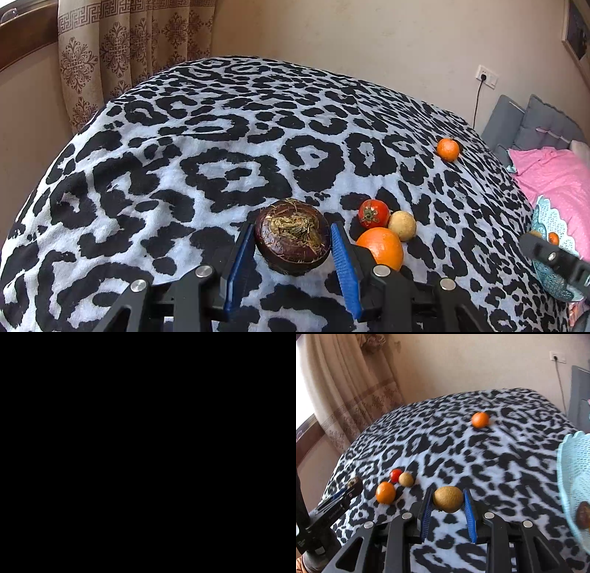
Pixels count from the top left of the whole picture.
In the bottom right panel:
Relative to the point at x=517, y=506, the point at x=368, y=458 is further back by 7.1 inches.
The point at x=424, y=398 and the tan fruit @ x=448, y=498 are 48.8 inches apart.
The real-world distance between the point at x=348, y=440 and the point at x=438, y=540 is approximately 30.5 inches.
